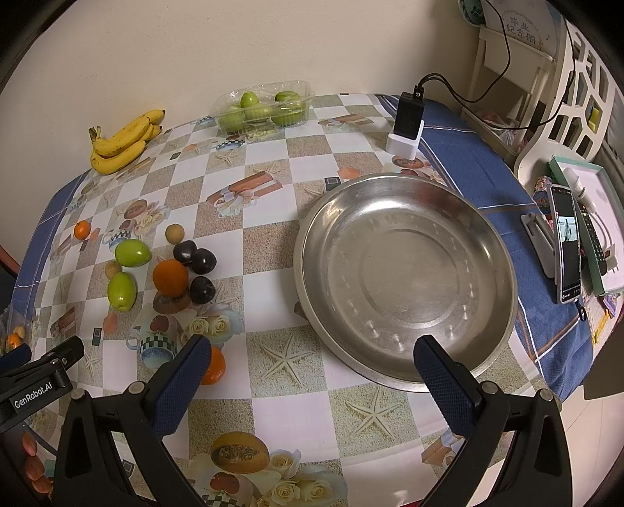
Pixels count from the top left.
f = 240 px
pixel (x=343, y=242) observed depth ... 25.6 cm.
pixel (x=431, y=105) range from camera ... 44.8 cm.
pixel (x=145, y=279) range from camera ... 24.8 cm.
